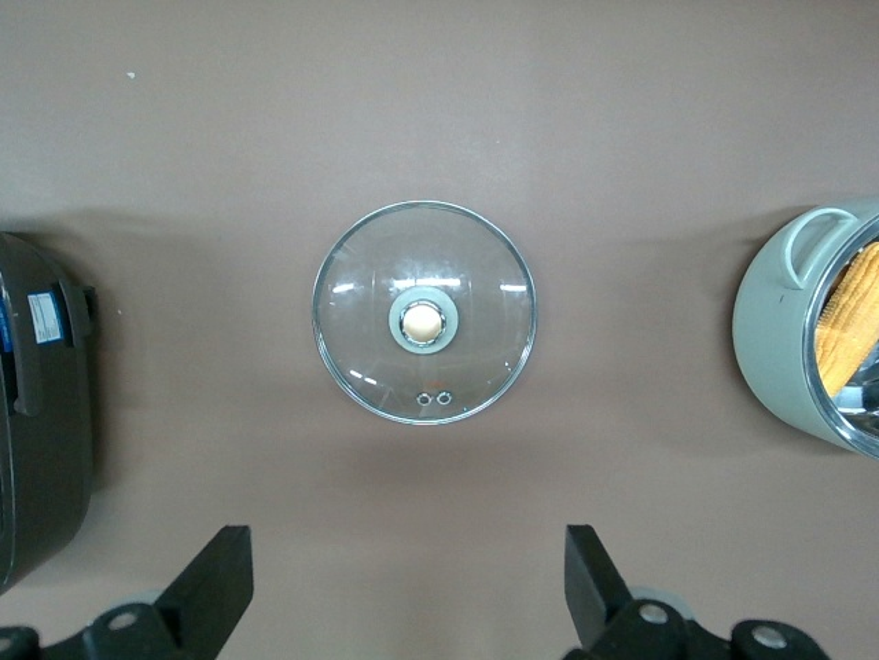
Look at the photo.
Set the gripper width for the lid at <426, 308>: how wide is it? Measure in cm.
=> Something like 23.6cm.
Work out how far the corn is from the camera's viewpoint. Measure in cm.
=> About 50.0cm.
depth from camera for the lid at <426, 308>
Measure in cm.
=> Looks like 51.4cm.
